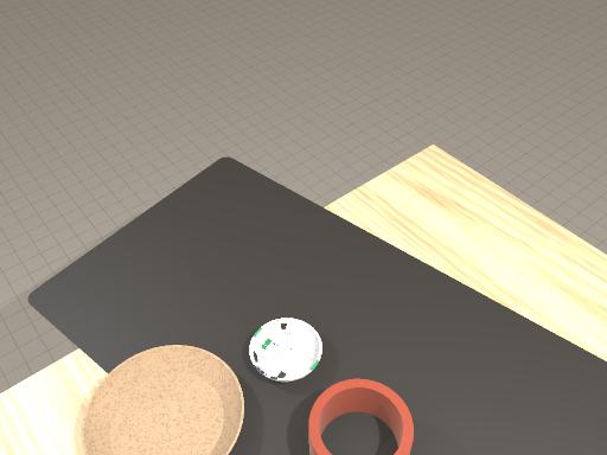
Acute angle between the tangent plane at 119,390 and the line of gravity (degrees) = 50
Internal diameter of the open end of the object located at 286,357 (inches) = 2.8
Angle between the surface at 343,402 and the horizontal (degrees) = 90
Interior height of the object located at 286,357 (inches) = 0.5
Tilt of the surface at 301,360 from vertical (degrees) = 90
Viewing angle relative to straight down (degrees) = 44
